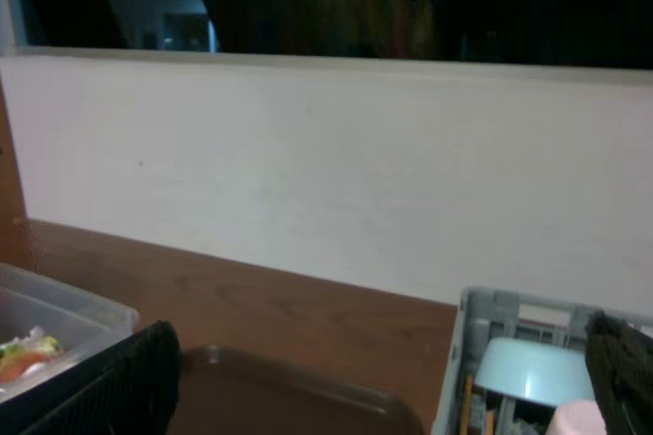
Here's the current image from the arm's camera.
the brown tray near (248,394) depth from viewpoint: 461 mm
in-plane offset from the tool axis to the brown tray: left: 143 mm, down: 315 mm
